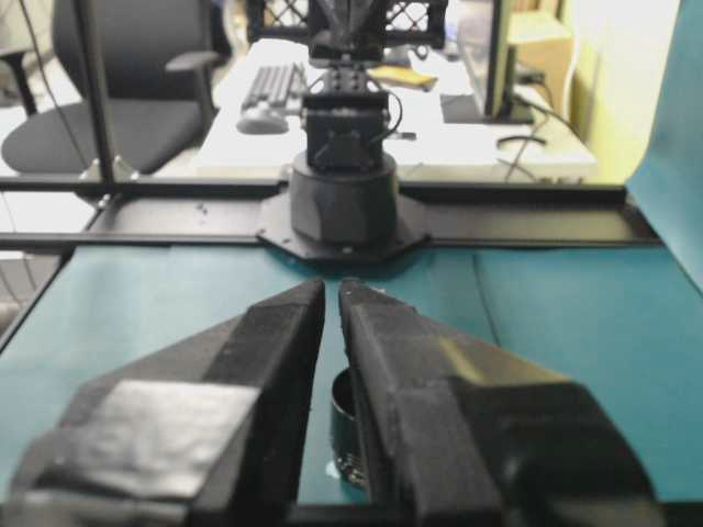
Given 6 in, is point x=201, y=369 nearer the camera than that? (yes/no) yes
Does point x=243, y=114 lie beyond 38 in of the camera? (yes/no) yes
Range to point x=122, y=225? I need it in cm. 91.4 cm
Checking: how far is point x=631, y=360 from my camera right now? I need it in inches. 25.4 in
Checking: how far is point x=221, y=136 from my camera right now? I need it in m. 1.303 m
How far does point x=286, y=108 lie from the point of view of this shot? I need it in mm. 1395 mm
